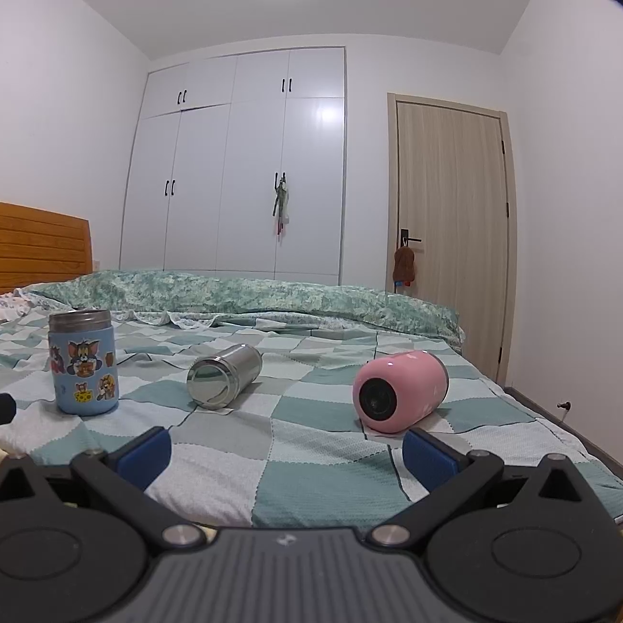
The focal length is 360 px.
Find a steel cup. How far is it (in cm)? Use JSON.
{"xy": [224, 375], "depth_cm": 41.3}
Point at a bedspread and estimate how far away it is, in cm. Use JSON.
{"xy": [311, 460], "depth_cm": 28.5}
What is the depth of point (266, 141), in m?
2.26
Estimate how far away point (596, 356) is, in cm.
120.5
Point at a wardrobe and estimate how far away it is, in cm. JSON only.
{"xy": [239, 168], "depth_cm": 232.5}
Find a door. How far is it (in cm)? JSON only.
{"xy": [450, 201], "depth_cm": 210.5}
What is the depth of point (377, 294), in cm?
124.1
